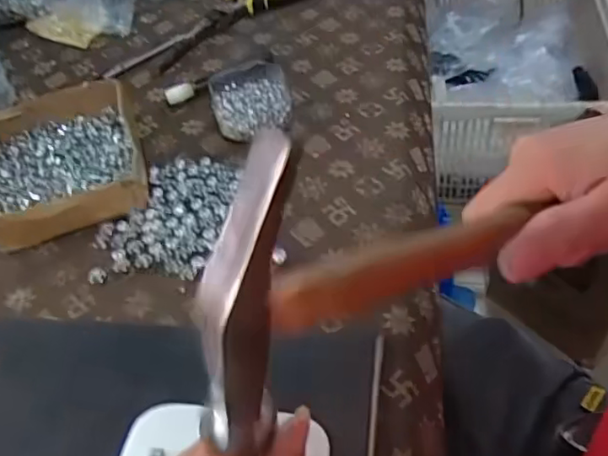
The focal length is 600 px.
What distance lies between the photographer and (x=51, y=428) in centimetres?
37.6

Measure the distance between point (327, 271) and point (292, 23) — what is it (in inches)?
18.19

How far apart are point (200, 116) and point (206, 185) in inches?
3.80

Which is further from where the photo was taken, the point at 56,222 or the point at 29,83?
the point at 29,83

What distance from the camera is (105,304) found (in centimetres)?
44.2

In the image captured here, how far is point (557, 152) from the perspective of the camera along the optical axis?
0.288 meters

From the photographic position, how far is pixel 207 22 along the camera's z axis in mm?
633

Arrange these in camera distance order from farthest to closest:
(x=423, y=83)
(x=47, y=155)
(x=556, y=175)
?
(x=423, y=83), (x=47, y=155), (x=556, y=175)

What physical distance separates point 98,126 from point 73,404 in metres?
0.259

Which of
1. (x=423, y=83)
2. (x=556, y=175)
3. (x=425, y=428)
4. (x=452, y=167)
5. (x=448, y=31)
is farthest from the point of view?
(x=448, y=31)

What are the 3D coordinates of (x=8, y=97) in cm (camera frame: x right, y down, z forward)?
(-29.1, -13.0, 59.8)

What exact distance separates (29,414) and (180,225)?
16.6cm

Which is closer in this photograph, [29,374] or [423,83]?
[29,374]

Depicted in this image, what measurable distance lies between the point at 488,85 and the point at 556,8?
1.208 feet

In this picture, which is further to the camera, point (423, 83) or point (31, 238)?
point (423, 83)

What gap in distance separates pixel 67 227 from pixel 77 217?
11 millimetres

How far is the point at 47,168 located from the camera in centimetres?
51.1

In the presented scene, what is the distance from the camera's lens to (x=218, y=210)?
47.9cm

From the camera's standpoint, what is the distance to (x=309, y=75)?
1.896 ft

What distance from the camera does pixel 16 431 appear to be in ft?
1.230

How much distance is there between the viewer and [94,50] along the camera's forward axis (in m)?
0.644

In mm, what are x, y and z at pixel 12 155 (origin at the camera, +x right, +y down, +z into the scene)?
(-251, -63, 522)

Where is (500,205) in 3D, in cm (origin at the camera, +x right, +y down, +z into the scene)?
(9.5, -1.1, 28.8)
